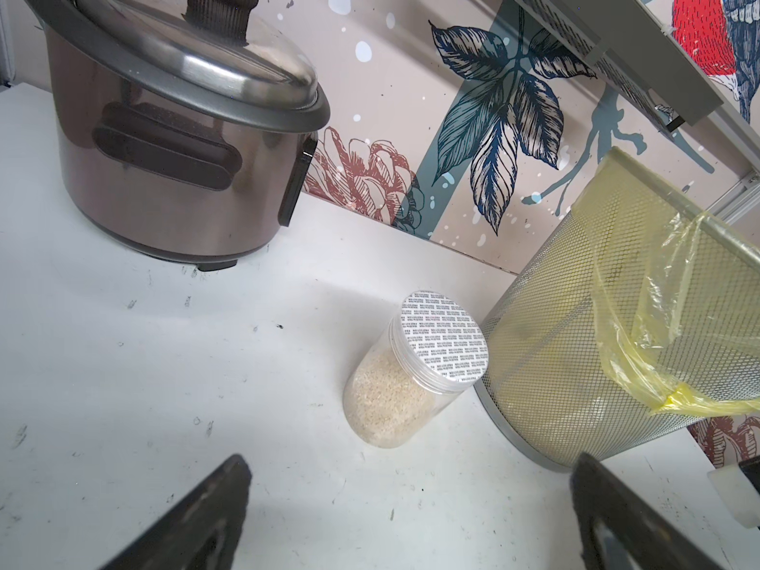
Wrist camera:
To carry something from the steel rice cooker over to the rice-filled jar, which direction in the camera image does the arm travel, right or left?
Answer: right
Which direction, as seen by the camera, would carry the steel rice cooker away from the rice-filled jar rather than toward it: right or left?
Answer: left
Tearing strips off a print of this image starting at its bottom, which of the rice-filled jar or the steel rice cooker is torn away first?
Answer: the rice-filled jar
